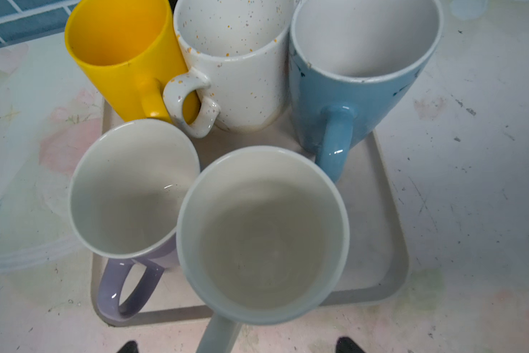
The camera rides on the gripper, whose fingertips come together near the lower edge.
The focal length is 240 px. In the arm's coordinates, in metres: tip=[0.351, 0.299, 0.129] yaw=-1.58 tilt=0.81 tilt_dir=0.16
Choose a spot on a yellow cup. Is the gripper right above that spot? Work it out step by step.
Yellow cup: pixel (126, 12)
Going straight down, the gripper lands at: (242, 340)
Gap right in the picture ≈ -0.088 m
Gap up in the picture ≈ 0.223 m
Picture right, in the arm's axes = (cos(yaw), sin(yaw)) = (cos(-1.58), sin(-1.58)) = (-0.009, -1.000)
Picture up, in the arm's axes = (-sin(yaw), cos(yaw)) = (1.000, -0.009)
Move = gap right · picture right + gap up · picture up = -0.088 · (-0.009, -1.000) + 0.223 · (1.000, -0.009) = (0.224, 0.086) m
New position = tip + move = (0.351, 0.299) + (0.224, 0.086) = (0.575, 0.385) m
Length of the move = √(0.224² + 0.086²) = 0.240 m
Lined up (within 0.02 m)? 0.240 ≥ 0.02, so no
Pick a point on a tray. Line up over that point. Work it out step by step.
Tray: pixel (376, 270)
Going straight down, the gripper lands at: (242, 340)
Gap right in the picture ≈ 0.100 m
Gap up in the picture ≈ 0.039 m
Picture right, in the arm's axes = (cos(yaw), sin(yaw)) = (cos(-1.58), sin(-1.58)) = (-0.009, -1.000)
Picture up, in the arm's axes = (-sin(yaw), cos(yaw)) = (1.000, -0.009)
Move = gap right · picture right + gap up · picture up = 0.100 · (-0.009, -1.000) + 0.039 · (1.000, -0.009) = (0.038, -0.100) m
New position = tip + move = (0.351, 0.299) + (0.038, -0.100) = (0.389, 0.199) m
Length of the move = √(0.038² + (-0.100)²) = 0.107 m
Lined up before moving (within 0.02 m)? 0.107 ≥ 0.02, so no
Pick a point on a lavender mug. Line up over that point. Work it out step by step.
Lavender mug: pixel (136, 173)
Going straight down, the gripper lands at: (242, 340)
Gap right in the picture ≈ -0.088 m
Gap up in the picture ≈ 0.109 m
Picture right, in the arm's axes = (cos(yaw), sin(yaw)) = (cos(-1.58), sin(-1.58)) = (-0.009, -1.000)
Picture up, in the arm's axes = (-sin(yaw), cos(yaw)) = (1.000, -0.009)
Move = gap right · picture right + gap up · picture up = -0.088 · (-0.009, -1.000) + 0.109 · (1.000, -0.009) = (0.110, 0.087) m
New position = tip + move = (0.351, 0.299) + (0.110, 0.087) = (0.461, 0.386) m
Length of the move = √(0.110² + 0.087²) = 0.140 m
Lined up before moving (within 0.02 m)? 0.140 ≥ 0.02, so no
